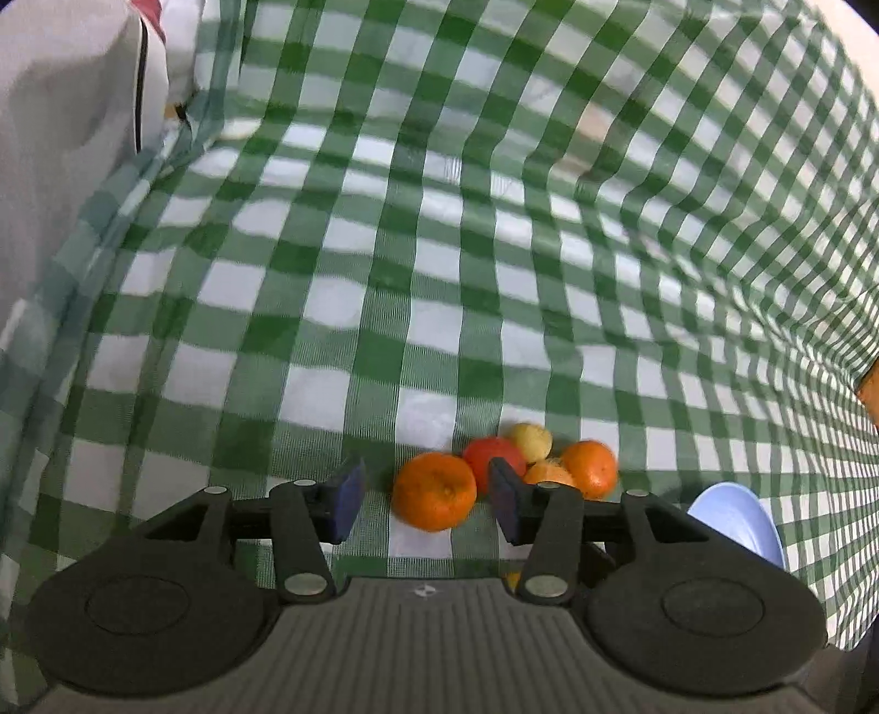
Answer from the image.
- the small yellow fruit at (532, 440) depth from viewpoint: 21 cm.
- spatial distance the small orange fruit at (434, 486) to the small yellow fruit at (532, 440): 7 cm.
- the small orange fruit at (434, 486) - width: 4 cm.
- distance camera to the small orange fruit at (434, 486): 17 cm.
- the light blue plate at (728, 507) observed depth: 24 cm.
